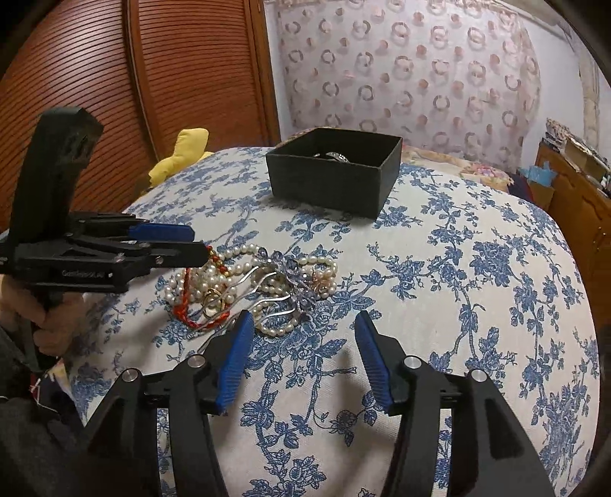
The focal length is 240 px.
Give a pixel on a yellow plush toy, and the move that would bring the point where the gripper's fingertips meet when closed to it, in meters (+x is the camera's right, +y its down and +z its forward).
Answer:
(183, 153), offset (-0.359, -0.346, 0.455)

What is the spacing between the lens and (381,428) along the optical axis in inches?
3.82

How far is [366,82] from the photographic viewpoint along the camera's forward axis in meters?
1.527

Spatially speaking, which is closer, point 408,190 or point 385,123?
point 408,190

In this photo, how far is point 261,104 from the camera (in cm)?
115.4

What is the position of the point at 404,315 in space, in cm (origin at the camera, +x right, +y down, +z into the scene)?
(6.8, 3.9, 14.7)

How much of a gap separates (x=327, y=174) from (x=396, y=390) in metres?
0.197

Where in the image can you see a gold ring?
(212,300)

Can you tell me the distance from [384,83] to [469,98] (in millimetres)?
731

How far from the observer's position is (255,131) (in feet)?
3.929

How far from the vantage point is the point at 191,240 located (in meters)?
0.194

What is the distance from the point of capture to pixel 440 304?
0.487 feet

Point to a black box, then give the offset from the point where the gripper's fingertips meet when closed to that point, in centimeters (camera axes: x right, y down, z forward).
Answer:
(332, 180), offset (2.7, -11.2, 9.0)

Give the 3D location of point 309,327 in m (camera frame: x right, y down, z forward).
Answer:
(0.004, 0.046, 0.150)

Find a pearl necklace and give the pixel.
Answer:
(244, 254)

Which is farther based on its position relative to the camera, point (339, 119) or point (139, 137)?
point (339, 119)

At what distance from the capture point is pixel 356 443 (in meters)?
0.093

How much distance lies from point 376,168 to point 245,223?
14.4 centimetres

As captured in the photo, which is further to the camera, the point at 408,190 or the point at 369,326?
the point at 408,190

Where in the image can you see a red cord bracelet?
(183, 306)

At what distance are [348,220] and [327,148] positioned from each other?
0.153 m

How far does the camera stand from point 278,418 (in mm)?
108
